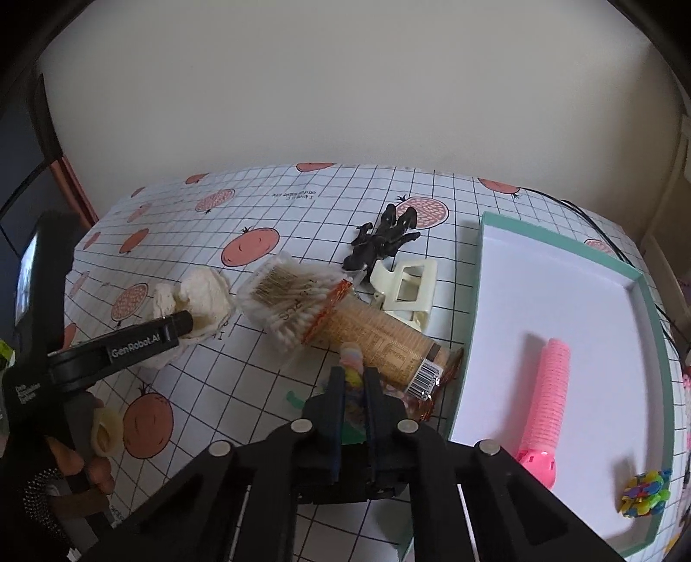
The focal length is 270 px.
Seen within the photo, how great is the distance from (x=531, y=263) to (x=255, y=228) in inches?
12.24

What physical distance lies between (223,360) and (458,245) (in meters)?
0.240

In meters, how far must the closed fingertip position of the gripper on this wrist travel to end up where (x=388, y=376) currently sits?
0.029

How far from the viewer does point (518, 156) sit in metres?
0.310

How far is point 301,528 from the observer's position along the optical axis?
0.382 ft

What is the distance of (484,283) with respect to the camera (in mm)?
211

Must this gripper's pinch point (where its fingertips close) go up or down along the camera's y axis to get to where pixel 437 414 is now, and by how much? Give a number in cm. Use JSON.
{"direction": "down", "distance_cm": 3.4}

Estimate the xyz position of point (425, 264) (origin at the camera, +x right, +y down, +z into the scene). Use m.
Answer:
(0.057, -0.030, 0.194)

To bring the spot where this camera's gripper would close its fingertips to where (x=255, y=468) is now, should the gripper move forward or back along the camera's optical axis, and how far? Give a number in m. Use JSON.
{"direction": "back", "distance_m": 0.067}

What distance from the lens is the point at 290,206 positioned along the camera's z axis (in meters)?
0.319

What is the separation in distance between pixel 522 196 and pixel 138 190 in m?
0.915

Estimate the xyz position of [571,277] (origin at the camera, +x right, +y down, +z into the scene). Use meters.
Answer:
(0.229, -0.028, 0.204)

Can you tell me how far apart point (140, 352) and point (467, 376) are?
8.08 inches

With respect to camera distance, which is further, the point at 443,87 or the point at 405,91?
the point at 405,91

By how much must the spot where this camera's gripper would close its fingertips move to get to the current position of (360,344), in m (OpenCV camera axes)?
(0.005, -0.013, 0.029)

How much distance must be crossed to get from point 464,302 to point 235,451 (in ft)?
0.639

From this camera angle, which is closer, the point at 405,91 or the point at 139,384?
the point at 139,384

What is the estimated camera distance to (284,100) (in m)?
0.350

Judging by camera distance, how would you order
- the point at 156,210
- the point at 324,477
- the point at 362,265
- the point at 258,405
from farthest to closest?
the point at 156,210 → the point at 362,265 → the point at 258,405 → the point at 324,477

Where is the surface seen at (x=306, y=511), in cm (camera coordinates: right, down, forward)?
(-2.7, 12.5, 12.4)

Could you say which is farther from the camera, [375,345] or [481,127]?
[481,127]

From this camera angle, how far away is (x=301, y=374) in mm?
182

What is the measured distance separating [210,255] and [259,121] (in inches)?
12.12

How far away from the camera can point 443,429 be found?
14.7cm

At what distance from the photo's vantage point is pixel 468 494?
5.7cm

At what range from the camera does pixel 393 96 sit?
1.012 ft

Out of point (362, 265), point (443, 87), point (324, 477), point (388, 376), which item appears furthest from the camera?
point (443, 87)
